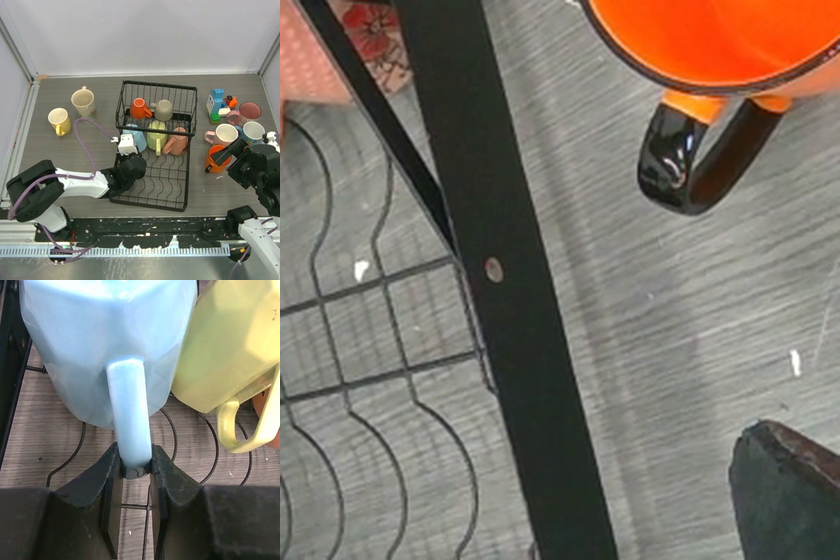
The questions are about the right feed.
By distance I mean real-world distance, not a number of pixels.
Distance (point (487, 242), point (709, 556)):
13.7 centimeters
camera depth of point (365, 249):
39.1 centimeters
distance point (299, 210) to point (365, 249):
4.5 centimeters
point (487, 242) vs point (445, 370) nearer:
point (487, 242)
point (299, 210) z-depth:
41.5 centimeters
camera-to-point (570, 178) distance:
35.8 centimeters
